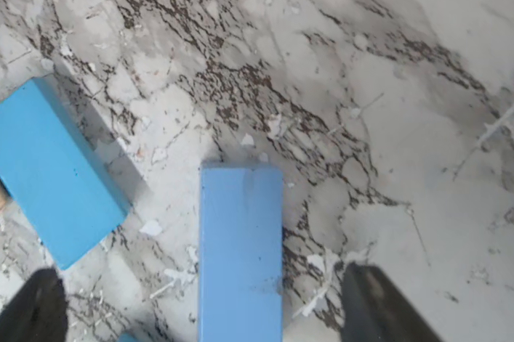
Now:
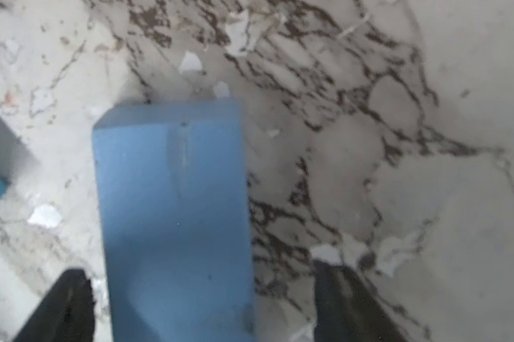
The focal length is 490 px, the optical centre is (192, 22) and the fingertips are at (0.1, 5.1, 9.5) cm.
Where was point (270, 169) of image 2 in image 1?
[288, 206]
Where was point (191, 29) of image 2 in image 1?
[250, 121]
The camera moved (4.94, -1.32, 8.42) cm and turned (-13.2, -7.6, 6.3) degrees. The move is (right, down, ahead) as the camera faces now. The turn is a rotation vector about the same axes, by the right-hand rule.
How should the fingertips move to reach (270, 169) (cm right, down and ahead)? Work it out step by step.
Match in image 1: (288, 206)
Lens distortion: small
Without the rotation = (288, 206) rotated by (13.2, 7.6, -6.3) degrees = (364, 75)
Parallax in x = 364 - 270 = 94 px
Pixels from centre = 364 - 192 = 172 px
Depth = (focal length * move right - pixels from centre * move ahead) / parallax = (490 * 4.94 - 172 * 8.42) / 94 = (2420.6 - 1448.24) / 94 = 972.36 / 94 = 10.3 cm
Right of the camera: about 1.6 cm
Down from the camera: about 2.9 cm
From the fingertips = (right, down, depth) - fingertips = (1.6, 2.9, 10.3) - (0.1, 5.1, 9.5) = (1.5, -2.2, 0.8) cm
Would closing now pinch that exact spot? no
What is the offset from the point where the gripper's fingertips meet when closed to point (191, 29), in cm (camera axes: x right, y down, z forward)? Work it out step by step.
Match in image 1: (250, 121)
Lens distortion: small
Without the rotation = (250, 121) rotated by (13.2, 7.6, -6.3) degrees = (320, -3)
Parallax in x = 320 - 191 = 129 px
Pixels from centre = 320 - 192 = 128 px
Depth = (focal length * move right - pixels from centre * move ahead) / parallax = (490 * 4.94 - 128 * 8.42) / 129 = (2420.6 - 1077.76) / 129 = 1342.84 / 129 = 10.4 cm
Right of the camera = (x - centre x) * depth / focal length = (191 - 192) * 10.4 / 490 = 0.0 cm
Down from the camera = (y - centre y) * depth / focal length = (29 - 22) * 10.4 / 490 = 0.1 cm
From the fingertips = (right, down, depth) - fingertips = (0.0, 0.1, 10.4) - (0.1, 5.1, 9.5) = (-0.1, -5.0, 0.9) cm
Would closing now pinch that exact spot? no
